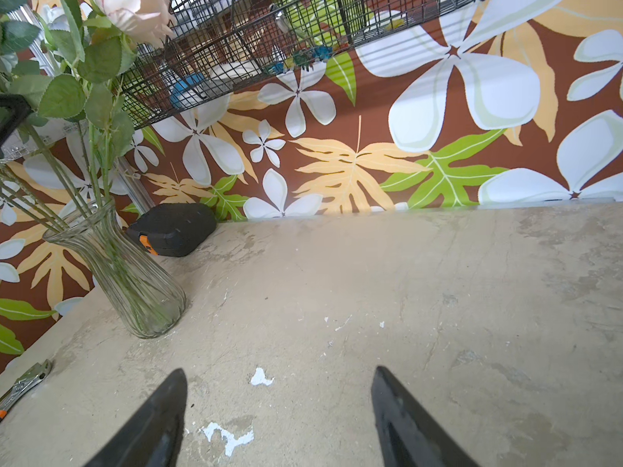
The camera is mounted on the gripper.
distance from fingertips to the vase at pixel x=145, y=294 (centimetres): 37.7
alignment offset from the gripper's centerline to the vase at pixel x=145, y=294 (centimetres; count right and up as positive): [-20.9, -17.4]
